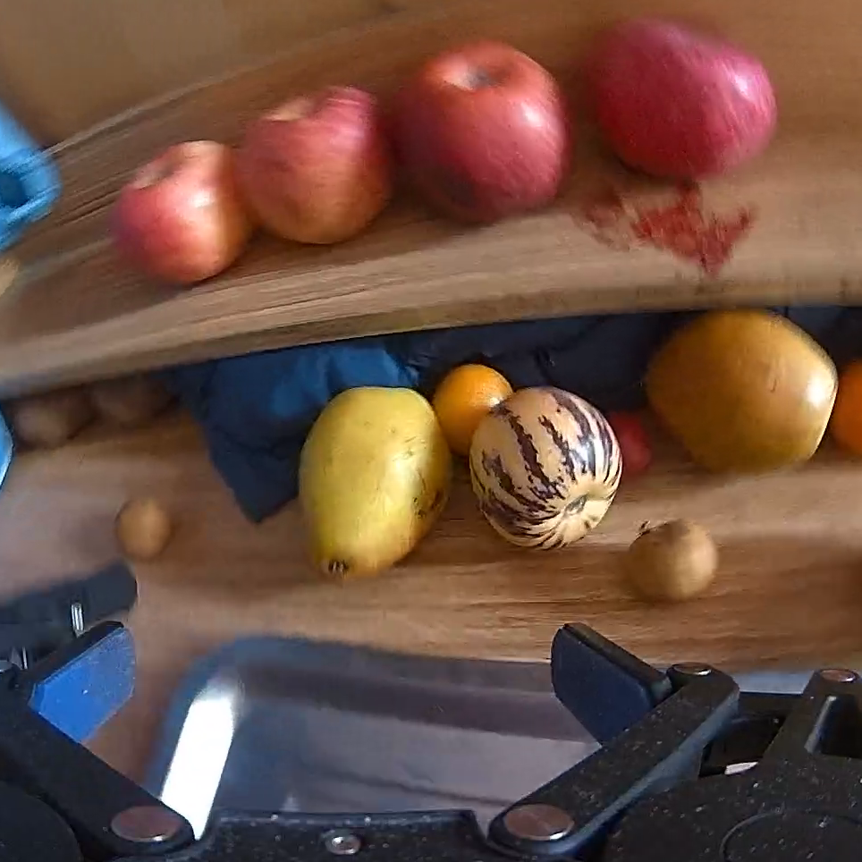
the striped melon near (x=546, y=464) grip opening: 4.9 cm
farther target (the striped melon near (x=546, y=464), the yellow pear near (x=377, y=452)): the yellow pear
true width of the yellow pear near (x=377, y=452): 5.3 cm
